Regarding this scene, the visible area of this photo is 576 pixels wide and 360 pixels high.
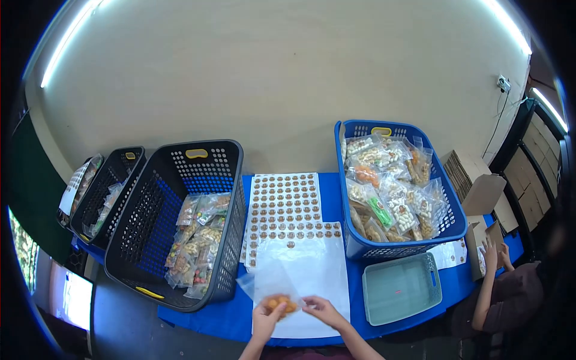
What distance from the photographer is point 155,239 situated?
0.58 metres

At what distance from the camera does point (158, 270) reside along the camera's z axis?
0.54 meters

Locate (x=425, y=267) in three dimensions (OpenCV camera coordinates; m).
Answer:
(0.562, 0.354, 0.556)

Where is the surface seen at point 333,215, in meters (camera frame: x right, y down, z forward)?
(0.187, 0.143, 0.797)

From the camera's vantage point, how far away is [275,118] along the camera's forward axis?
81.0 cm

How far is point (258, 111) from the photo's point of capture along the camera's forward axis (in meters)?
0.73

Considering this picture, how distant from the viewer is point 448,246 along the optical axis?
64.4cm

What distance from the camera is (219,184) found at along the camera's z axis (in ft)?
2.50

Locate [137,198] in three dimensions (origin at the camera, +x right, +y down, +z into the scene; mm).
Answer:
(-580, 57, 511)

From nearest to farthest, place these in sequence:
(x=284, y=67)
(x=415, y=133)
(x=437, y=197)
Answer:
(x=437, y=197) < (x=415, y=133) < (x=284, y=67)

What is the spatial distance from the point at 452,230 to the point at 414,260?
0.23 m

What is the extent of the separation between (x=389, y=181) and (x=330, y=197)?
0.31m

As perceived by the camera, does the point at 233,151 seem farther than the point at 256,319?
Yes

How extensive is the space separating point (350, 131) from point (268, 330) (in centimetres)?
76.4

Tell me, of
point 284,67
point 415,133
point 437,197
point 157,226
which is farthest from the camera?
point 284,67

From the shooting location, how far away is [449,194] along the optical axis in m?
0.49

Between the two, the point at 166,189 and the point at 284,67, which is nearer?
the point at 166,189

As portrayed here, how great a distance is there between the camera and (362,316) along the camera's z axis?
1.650 ft

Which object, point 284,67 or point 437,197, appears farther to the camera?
point 284,67

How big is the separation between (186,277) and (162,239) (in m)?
0.21

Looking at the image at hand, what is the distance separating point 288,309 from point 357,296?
35.5 centimetres

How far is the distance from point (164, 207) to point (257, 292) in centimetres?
53.0

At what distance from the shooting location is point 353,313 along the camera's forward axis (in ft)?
1.68
